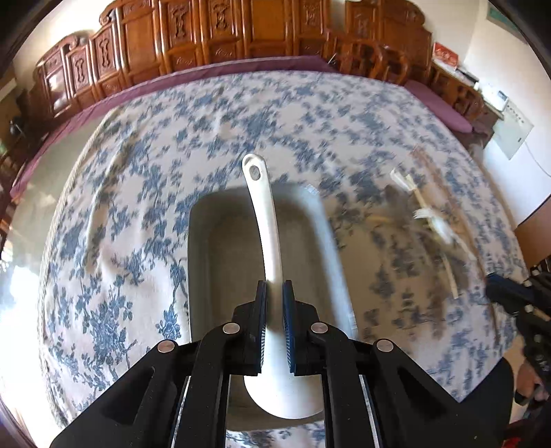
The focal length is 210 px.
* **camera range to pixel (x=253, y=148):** 302 mm
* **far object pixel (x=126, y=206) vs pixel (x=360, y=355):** Pixel (x=126, y=206)
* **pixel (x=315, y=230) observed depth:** 224 mm
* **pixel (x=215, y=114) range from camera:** 352 mm
